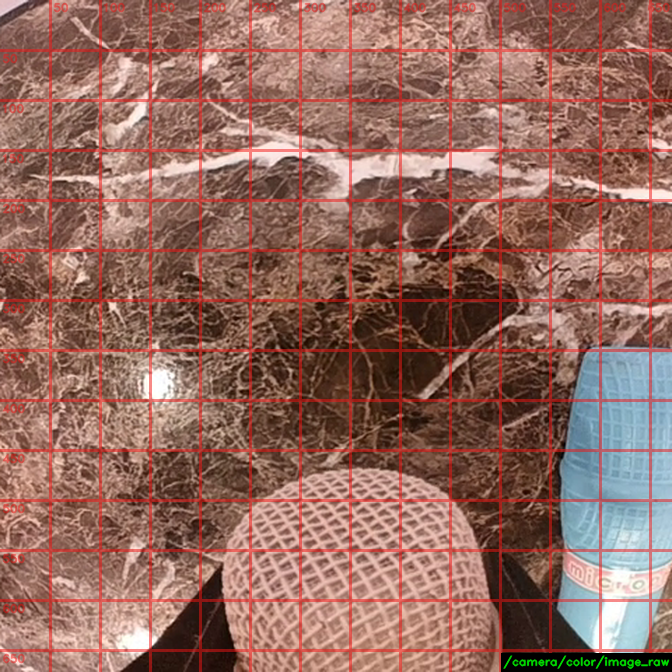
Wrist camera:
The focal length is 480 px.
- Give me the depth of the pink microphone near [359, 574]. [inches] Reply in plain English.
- Roughly 2.5 inches from the viewpoint.
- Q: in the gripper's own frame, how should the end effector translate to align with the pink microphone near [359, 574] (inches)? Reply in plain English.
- 0.1 inches left and 1.1 inches up, roughly.
